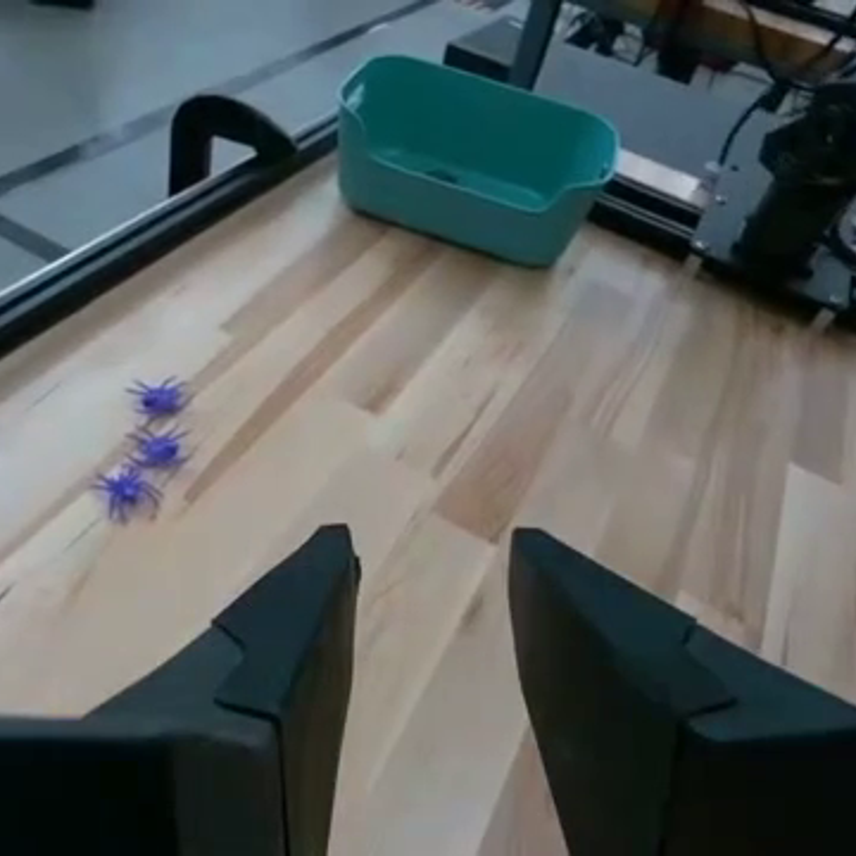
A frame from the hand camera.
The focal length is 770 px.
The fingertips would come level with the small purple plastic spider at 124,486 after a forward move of 24 cm.
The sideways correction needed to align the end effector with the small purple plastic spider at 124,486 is 13 cm to the left.
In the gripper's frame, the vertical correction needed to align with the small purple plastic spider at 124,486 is 9 cm down.
